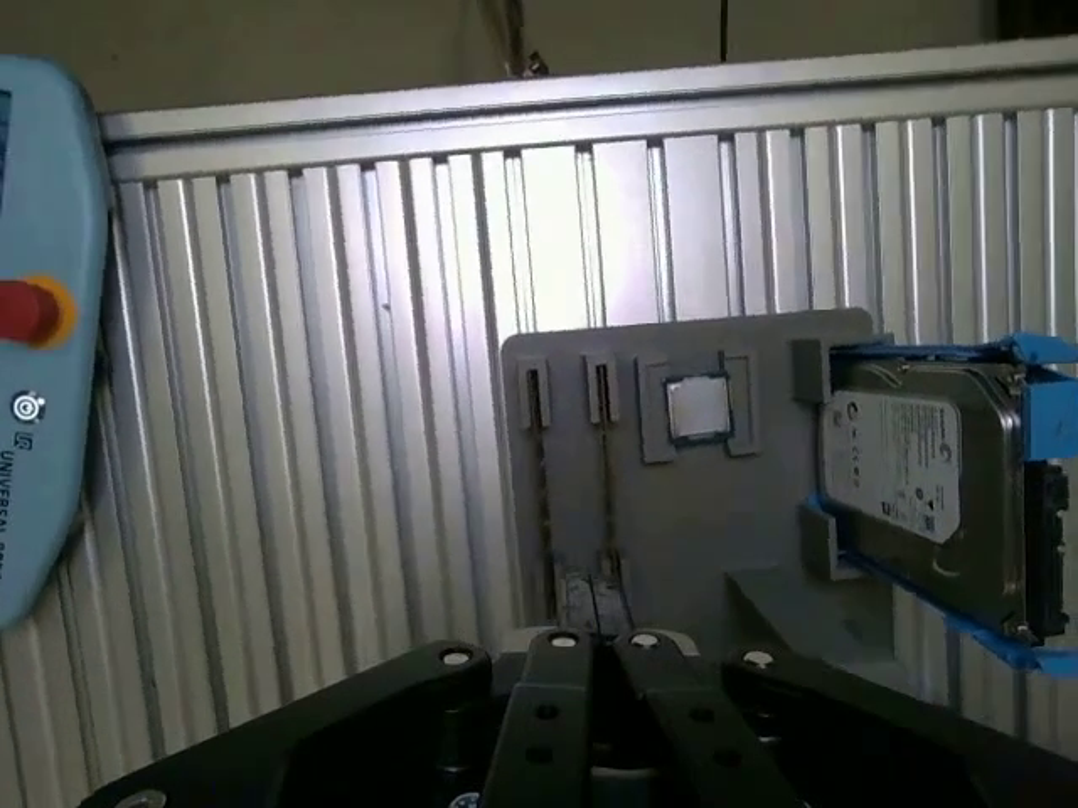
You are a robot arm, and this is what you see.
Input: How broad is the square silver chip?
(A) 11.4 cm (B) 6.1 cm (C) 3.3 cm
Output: C
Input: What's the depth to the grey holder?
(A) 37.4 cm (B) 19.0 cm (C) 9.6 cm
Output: A
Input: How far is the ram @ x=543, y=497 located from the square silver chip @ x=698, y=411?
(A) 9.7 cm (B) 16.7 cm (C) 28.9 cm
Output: A
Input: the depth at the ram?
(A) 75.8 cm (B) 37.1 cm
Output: B
